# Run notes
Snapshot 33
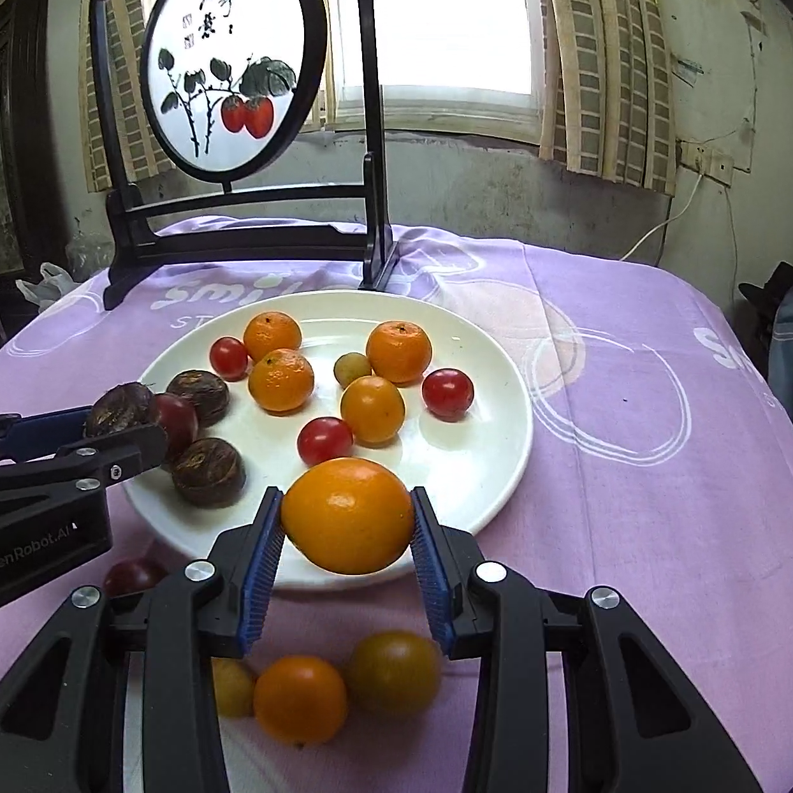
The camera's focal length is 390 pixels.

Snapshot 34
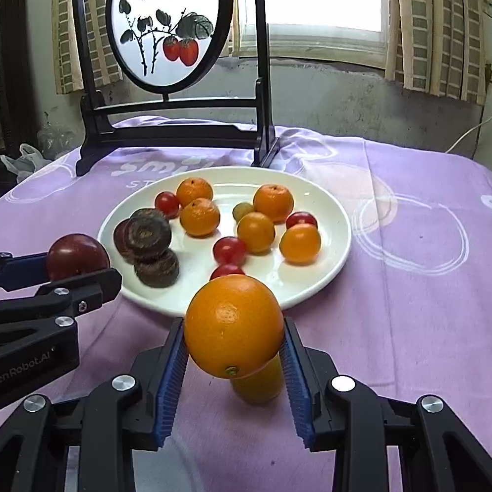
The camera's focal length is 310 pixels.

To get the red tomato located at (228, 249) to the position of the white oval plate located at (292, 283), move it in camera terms 2 in to the right, 1 in down and 0 in back.
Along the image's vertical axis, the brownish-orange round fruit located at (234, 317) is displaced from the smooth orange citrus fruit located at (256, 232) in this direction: down.
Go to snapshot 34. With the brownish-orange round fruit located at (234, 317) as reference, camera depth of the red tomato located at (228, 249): farther.
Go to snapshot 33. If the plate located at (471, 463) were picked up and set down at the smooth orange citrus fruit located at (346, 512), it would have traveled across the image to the left.
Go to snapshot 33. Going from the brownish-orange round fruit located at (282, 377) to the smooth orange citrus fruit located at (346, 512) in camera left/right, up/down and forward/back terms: 2 in to the right, 2 in down and 6 in back.
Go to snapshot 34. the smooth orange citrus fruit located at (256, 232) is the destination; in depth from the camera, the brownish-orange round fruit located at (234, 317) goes farther
